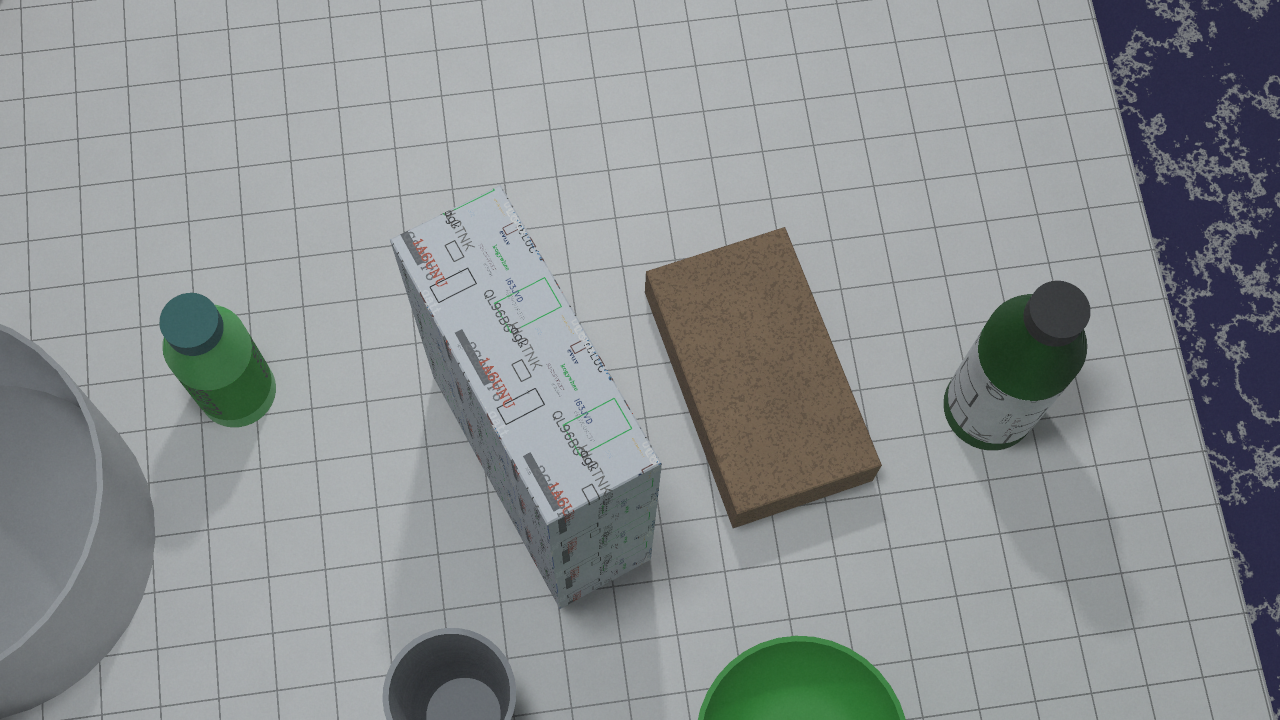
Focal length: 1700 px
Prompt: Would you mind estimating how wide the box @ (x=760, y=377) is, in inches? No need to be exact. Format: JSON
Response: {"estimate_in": 4}

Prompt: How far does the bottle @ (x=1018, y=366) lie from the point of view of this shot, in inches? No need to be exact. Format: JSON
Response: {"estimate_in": 34}

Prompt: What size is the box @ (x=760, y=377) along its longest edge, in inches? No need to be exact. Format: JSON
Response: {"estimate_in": 6}

